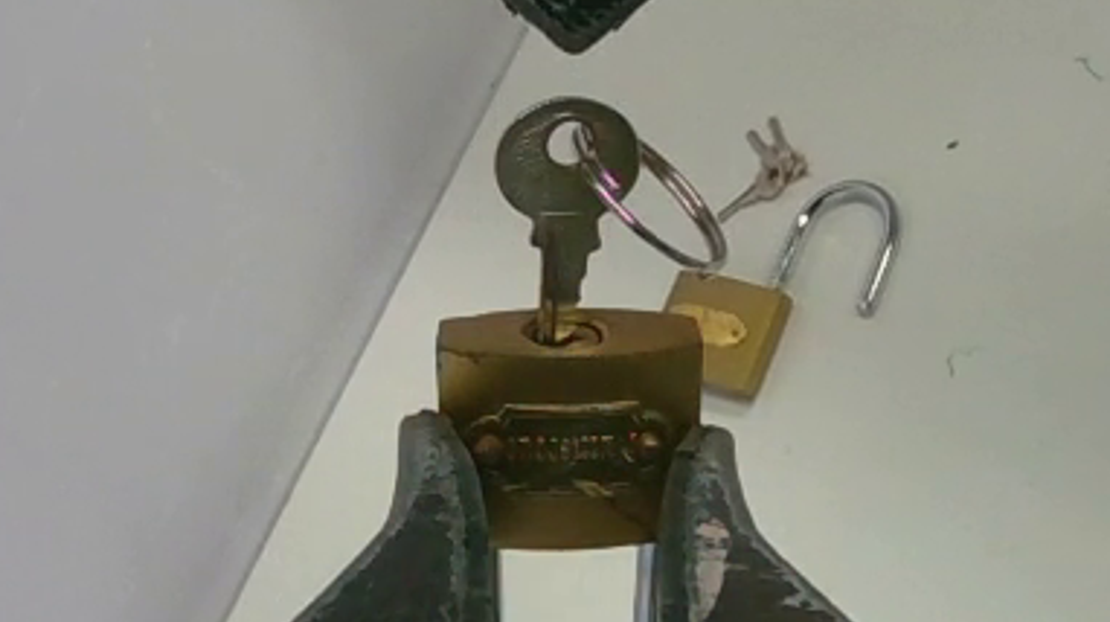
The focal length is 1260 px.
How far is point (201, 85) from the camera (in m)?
0.726
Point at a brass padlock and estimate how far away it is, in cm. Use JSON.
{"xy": [573, 414], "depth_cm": 13.8}
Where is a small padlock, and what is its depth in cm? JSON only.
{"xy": [736, 312], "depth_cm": 58.0}
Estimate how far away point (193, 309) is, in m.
0.754
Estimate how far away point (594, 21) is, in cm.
13.4
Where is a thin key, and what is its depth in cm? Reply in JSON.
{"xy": [780, 161], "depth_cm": 61.6}
